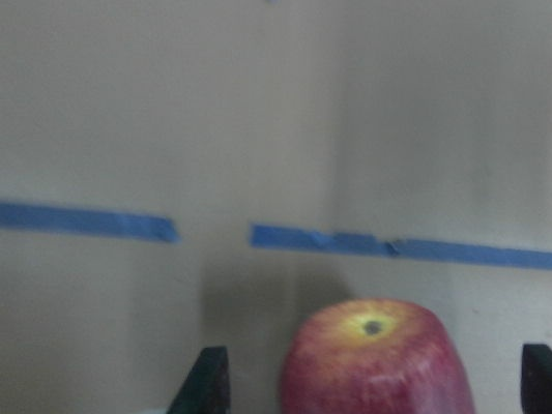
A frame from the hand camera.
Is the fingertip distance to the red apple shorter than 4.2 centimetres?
yes

